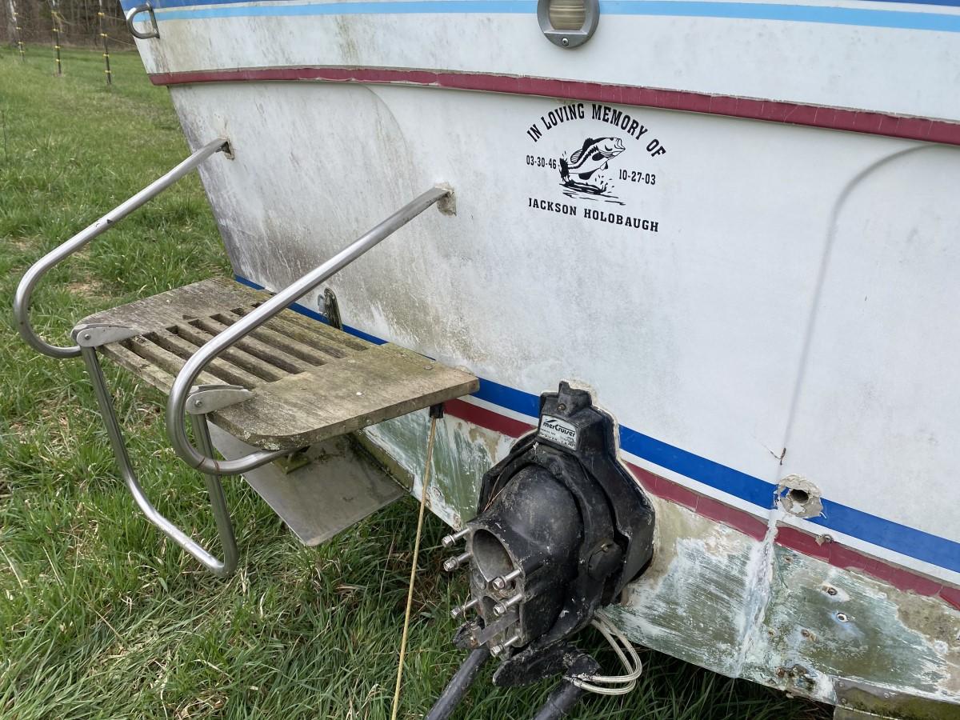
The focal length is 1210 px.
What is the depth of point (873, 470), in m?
1.31
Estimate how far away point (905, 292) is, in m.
1.23
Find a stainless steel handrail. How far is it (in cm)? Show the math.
Position in the image: (256, 322)
Edges: (173, 446), (435, 187)
Size in the image = sqrt((435 - 173)^2 + (446 - 187)^2) = 368 px
True size ≈ 46.0 cm
Depth = focal length * true size / size in the image = 1210 * 46.0 / 368 = 151.2 cm
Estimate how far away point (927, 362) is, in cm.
124.4
